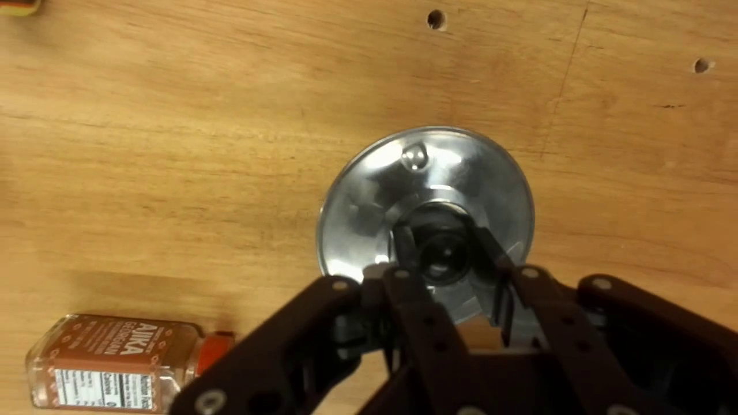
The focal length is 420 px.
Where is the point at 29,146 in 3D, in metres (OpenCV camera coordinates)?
(-0.187, -0.034, 0.232)

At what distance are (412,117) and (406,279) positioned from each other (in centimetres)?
14.1

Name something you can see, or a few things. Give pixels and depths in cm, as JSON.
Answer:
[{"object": "silver lid", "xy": [433, 178], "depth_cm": 17.0}]

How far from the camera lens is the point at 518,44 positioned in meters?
0.233

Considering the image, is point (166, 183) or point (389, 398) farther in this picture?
point (166, 183)

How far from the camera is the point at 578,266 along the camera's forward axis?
0.961 ft

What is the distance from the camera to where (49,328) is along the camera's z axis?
0.908 feet

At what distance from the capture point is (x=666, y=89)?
25.0 centimetres

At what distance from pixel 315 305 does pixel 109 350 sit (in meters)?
0.202

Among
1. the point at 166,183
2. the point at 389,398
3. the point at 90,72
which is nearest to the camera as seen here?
the point at 389,398

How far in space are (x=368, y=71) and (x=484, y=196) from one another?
0.102 m

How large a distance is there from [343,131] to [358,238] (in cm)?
9.0

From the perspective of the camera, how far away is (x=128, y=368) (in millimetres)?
242

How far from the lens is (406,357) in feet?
0.304

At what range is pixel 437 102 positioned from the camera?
0.791ft

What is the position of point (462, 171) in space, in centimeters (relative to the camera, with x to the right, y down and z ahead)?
(3.7, -1.5, 17.1)

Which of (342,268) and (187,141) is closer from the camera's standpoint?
(342,268)

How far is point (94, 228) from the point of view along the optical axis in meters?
0.253
